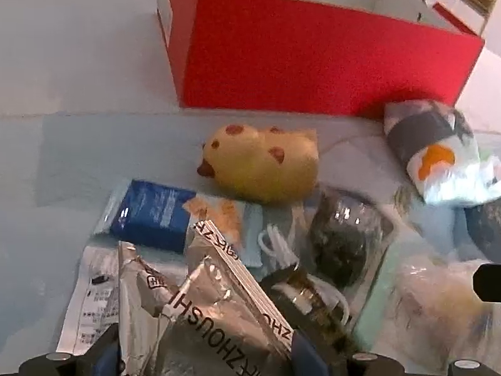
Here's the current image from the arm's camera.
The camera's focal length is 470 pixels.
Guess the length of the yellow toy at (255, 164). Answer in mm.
approx. 71 millimetres
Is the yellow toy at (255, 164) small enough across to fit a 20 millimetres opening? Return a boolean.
false
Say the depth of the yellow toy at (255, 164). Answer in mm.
approx. 282 millimetres
